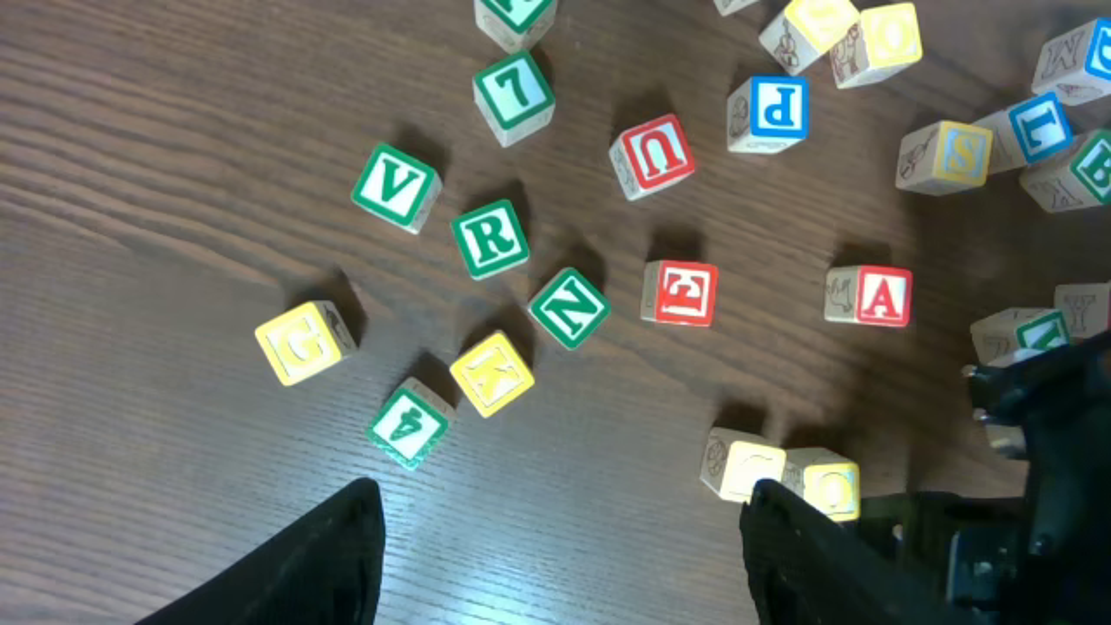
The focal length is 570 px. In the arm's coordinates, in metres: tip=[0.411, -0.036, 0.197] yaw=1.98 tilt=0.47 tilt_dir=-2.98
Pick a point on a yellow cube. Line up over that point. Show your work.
Yellow cube: at (492, 374)
Going straight down, the gripper lands at: (510, 384)
Offset right in the picture ≈ -0.009 m
Offset up in the picture ≈ 0.005 m
Picture right, in the arm's axes = (cos(yaw), sin(yaw)) = (cos(1.98), sin(1.98)) = (-0.398, 0.917)
Picture up, in the arm's axes = (-sin(yaw), cos(yaw)) = (-0.917, -0.398)
Move = offset right × picture right + offset up × picture up = -0.009 × (-0.398, 0.917) + 0.005 × (-0.917, -0.398) = (-0.001, -0.010) m
New position = tip + move = (0.411, -0.036) + (-0.001, -0.010) = (0.410, -0.046) m
Distance to move = √((-0.001)² + (-0.010)²) = 0.010 m
Already lined up (within 0.02 m)? 0.010 < 0.02, so yes
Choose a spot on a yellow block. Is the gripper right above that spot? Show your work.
Yellow block: at (880, 25)
Going straight down, the gripper lands at: (510, 384)
Offset right in the picture ≈ 0.184 m
Offset up in the picture ≈ 0.182 m
Picture right, in the arm's axes = (cos(yaw), sin(yaw)) = (cos(1.98), sin(1.98)) = (-0.398, 0.917)
Picture up, in the arm's axes = (-sin(yaw), cos(yaw)) = (-0.917, -0.398)
Move = offset right × picture right + offset up × picture up = 0.184 × (-0.398, 0.917) + 0.182 × (-0.917, -0.398) = (-0.240, 0.096) m
New position = tip + move = (0.411, -0.036) + (-0.240, 0.096) = (0.171, 0.060) m
Distance to move = √((-0.240)² + 0.096²) = 0.258 m
Lined up (within 0.02 m)? 0.258 ≥ 0.02, so no
